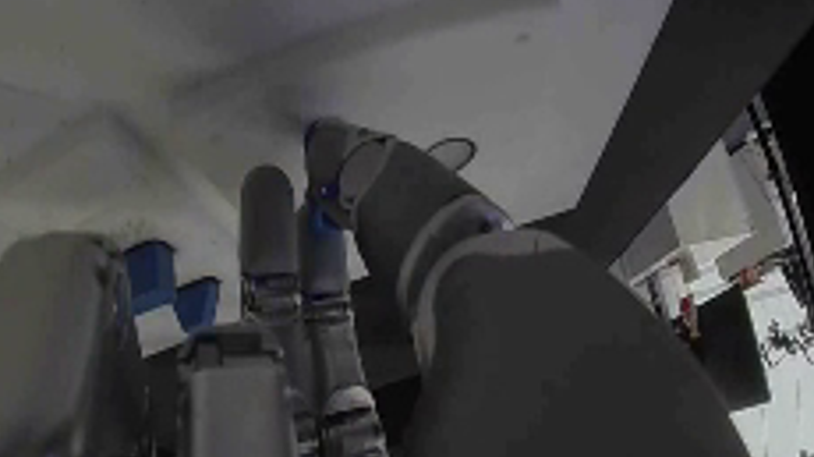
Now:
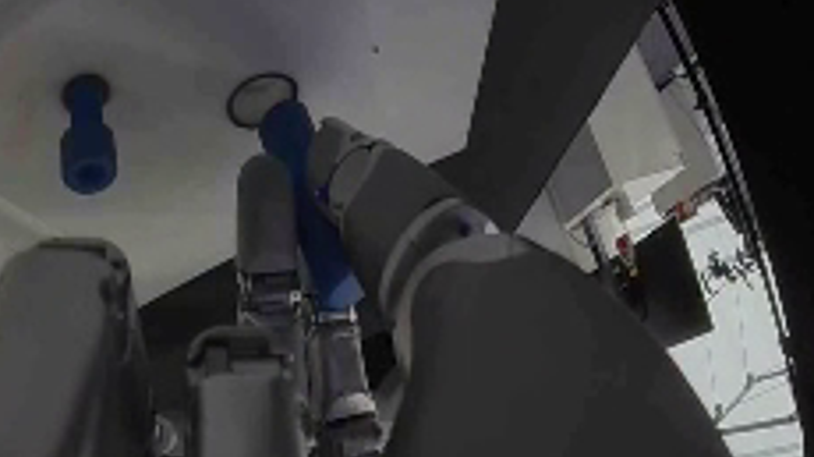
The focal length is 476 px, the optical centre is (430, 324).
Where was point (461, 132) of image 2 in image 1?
[574, 196]
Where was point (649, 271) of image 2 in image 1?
[710, 335]
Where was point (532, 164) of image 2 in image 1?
[625, 226]
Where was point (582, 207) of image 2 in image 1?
[648, 264]
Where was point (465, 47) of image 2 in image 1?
[596, 129]
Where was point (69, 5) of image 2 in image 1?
[335, 61]
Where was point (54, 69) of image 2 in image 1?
[304, 105]
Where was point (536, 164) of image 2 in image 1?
[628, 226]
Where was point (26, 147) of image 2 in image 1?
[254, 159]
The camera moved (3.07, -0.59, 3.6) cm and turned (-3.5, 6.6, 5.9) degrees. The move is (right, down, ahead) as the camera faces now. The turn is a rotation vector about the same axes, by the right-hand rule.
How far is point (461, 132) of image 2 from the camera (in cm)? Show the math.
Match in image 1: (574, 196)
Lens distortion: too large to triangulate
Depth ≈ 23.0 cm
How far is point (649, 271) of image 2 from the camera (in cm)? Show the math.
Match in image 1: (710, 335)
Lens distortion: too large to triangulate
Depth ≈ 157.8 cm
